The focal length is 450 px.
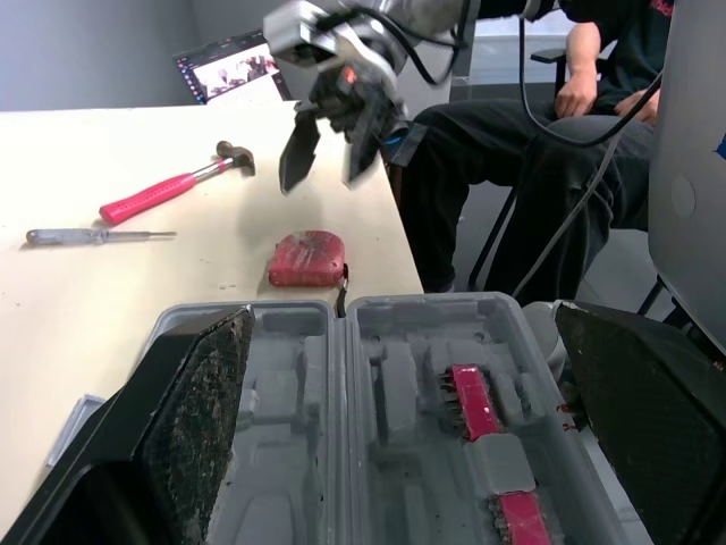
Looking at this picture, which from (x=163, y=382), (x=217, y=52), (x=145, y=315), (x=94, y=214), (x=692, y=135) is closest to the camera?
(x=163, y=382)

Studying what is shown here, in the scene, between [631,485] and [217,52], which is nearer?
[631,485]

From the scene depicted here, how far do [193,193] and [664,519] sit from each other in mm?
472

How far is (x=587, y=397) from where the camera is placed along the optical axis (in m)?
0.091

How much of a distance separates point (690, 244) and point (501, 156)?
901 millimetres

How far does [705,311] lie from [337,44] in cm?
26.7

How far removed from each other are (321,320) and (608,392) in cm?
23.0

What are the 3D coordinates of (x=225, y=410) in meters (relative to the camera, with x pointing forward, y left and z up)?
(0.083, 0.026, -0.026)

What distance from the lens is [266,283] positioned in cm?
35.1

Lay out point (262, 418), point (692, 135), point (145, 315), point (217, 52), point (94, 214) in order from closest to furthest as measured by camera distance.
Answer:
point (692, 135) → point (262, 418) → point (145, 315) → point (94, 214) → point (217, 52)

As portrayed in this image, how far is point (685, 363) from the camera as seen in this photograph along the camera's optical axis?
6.8 centimetres

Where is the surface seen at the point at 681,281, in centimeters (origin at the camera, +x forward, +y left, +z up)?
(22.7, -16.1, -0.5)

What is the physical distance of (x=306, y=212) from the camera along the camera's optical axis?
43.1 cm

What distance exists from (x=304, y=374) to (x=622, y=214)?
76.1 centimetres

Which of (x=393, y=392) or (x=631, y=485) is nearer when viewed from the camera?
(x=631, y=485)

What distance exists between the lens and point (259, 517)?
0.671ft

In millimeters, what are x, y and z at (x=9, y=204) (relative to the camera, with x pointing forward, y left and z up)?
(450, 364, 68)

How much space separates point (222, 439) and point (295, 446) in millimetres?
161

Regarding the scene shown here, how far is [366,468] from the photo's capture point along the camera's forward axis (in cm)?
22.1

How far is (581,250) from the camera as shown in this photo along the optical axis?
30.94 inches

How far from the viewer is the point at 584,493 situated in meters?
0.204

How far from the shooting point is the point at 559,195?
2.442 ft

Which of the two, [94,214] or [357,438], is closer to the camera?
[357,438]
